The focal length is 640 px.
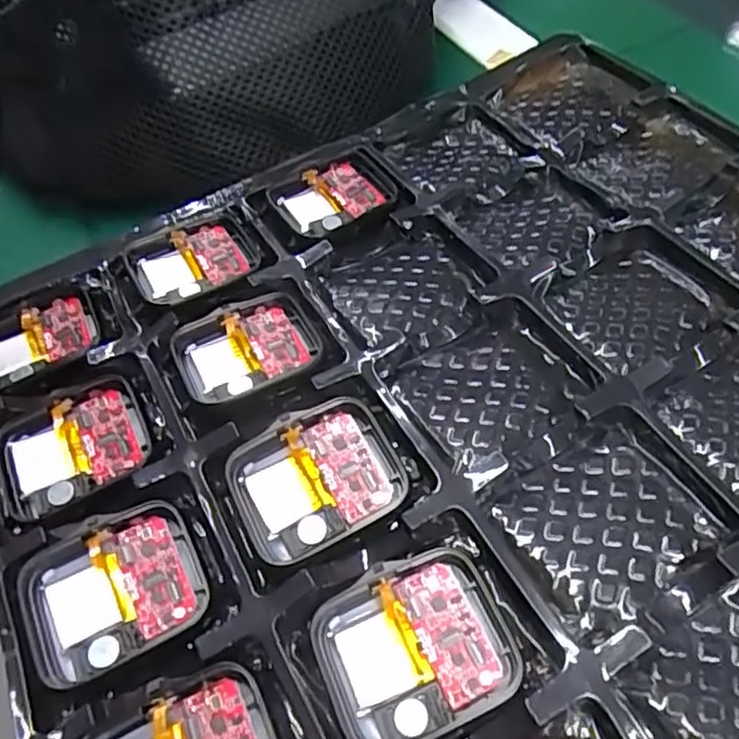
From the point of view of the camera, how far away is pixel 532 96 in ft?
0.900

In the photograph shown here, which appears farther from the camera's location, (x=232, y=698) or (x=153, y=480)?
(x=153, y=480)

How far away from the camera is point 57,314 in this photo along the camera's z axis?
21.9 centimetres

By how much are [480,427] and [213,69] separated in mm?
203

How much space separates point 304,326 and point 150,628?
0.316 ft

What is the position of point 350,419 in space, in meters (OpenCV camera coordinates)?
(-0.005, 0.014, 0.175)

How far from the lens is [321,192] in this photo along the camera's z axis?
0.792 feet

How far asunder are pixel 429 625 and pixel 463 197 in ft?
0.501

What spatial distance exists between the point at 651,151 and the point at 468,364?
0.413 ft

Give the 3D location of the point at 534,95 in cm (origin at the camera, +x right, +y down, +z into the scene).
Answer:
(7.1, -11.8, 27.5)

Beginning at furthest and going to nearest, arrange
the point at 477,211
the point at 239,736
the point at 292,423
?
the point at 477,211, the point at 292,423, the point at 239,736

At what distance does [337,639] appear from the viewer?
0.491 feet

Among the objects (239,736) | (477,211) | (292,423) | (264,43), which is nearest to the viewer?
(239,736)

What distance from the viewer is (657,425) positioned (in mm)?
176

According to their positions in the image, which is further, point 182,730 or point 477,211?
point 477,211

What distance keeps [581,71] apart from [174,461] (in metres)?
0.235

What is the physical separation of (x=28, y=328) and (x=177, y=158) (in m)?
0.114

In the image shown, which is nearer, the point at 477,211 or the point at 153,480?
the point at 153,480

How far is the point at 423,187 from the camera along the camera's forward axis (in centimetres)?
24.4

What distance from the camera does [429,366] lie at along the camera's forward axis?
0.634 feet

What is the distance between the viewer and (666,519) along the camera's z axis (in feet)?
0.522

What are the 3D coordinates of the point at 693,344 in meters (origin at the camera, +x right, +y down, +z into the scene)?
(0.098, -0.008, 0.192)

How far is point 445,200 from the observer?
0.234m
